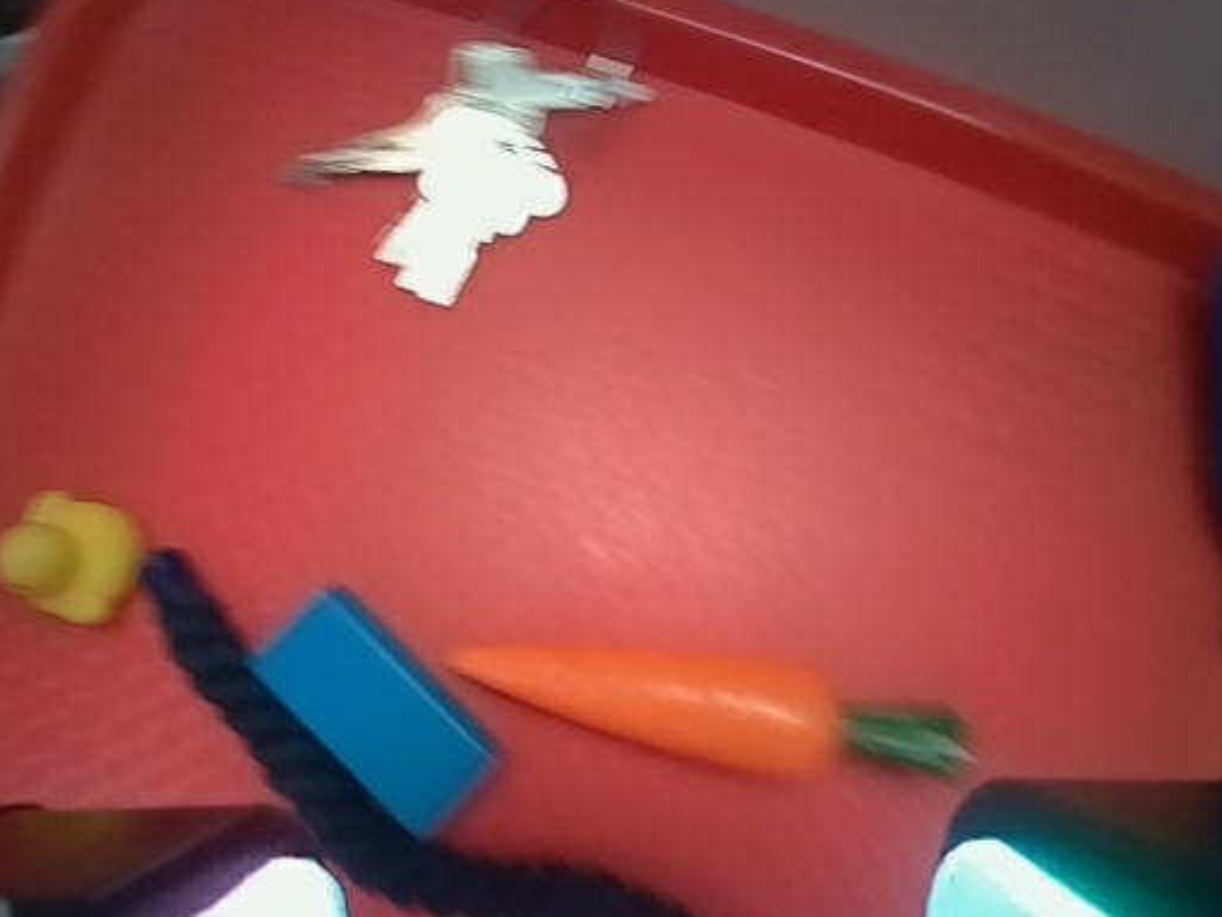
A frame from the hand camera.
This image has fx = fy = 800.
1. Estimate the camera's range to the duck at <70, 555>.
A: 10.2 centimetres
B: 19.7 centimetres
B
2. how far the duck at <70, 555> from the tray at <834, 392>
A: 20.9 centimetres
B: 33.3 centimetres
A
3. How wide should I open the fingers to get around the duck at <70, 555>?
A: 3.2 centimetres
B: 0.7 centimetres
C: 7.0 centimetres
D: 1.5 centimetres
A
